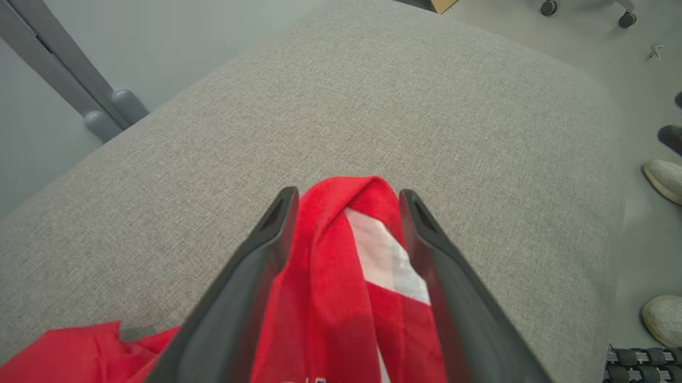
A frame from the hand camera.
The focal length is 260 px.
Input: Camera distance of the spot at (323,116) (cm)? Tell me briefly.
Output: The distance from the camera to the spot at (323,116) is 23.7 cm.
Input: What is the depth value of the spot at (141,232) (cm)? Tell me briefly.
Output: Measured from the camera, the spot at (141,232) is 17.4 cm away.
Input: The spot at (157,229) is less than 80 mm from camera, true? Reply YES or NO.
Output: NO
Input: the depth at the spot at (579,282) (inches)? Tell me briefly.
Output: The estimated depth of the spot at (579,282) from the camera is 7.1 in.
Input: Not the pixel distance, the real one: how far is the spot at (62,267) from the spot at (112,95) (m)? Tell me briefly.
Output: Between the spot at (62,267) and the spot at (112,95), the distance is 0.389 m.
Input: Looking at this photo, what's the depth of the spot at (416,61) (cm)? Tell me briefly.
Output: In this image, the depth of the spot at (416,61) is roughly 28.5 cm.
